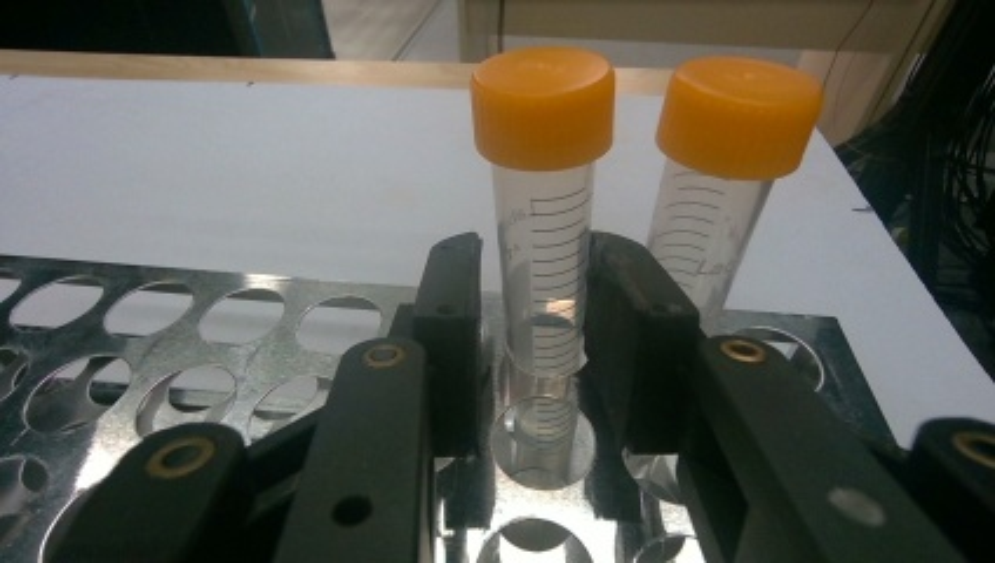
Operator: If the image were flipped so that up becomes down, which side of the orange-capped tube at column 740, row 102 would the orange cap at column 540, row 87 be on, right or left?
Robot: Left.
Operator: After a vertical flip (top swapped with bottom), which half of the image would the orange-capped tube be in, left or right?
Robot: Right.
